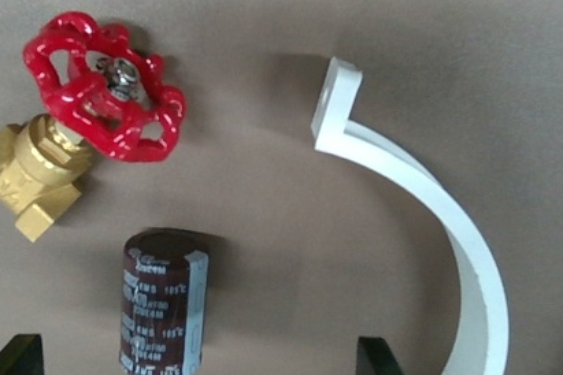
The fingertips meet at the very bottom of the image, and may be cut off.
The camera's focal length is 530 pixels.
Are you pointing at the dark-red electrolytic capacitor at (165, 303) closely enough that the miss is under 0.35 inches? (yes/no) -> No
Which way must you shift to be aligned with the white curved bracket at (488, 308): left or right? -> right
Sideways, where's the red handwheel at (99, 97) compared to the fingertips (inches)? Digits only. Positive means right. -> -1.0
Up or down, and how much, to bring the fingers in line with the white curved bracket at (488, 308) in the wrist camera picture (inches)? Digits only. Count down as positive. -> -0.6
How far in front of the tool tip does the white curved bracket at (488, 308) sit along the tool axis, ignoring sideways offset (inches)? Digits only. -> 0.4
